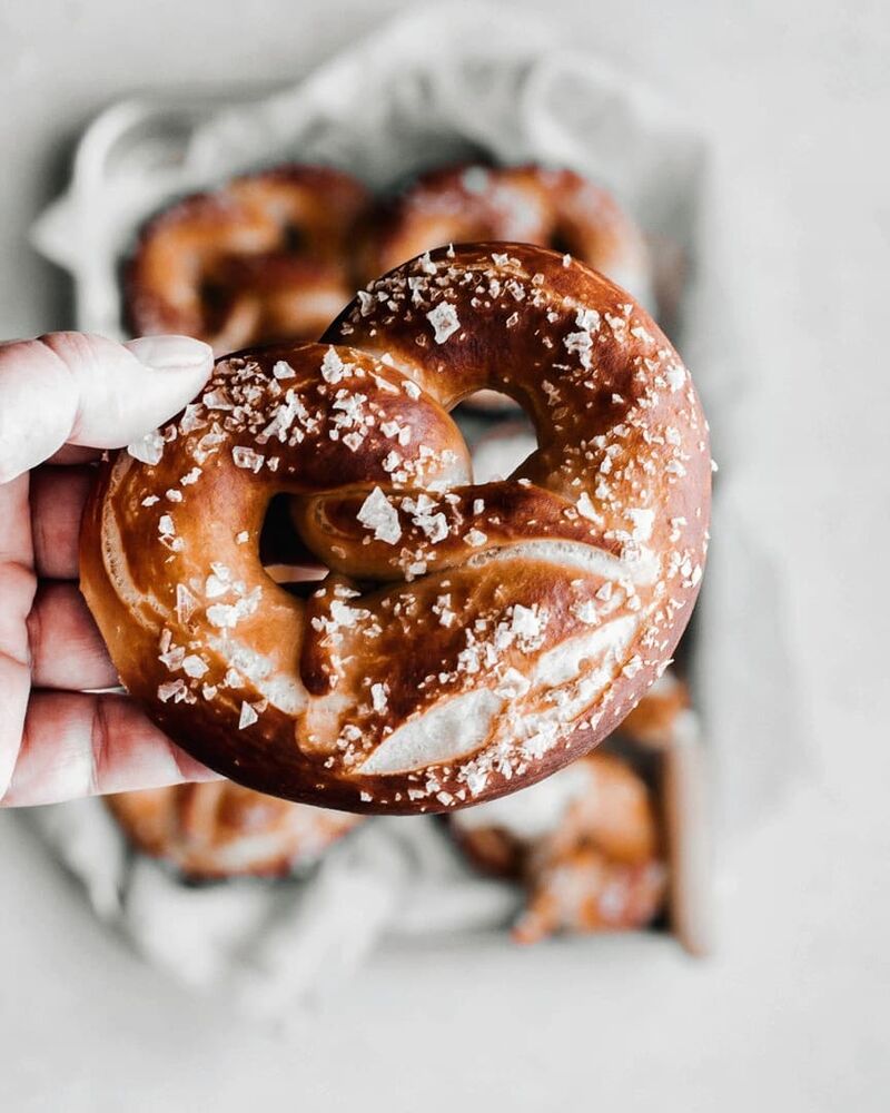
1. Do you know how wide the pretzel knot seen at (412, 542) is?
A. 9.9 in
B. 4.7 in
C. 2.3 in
B
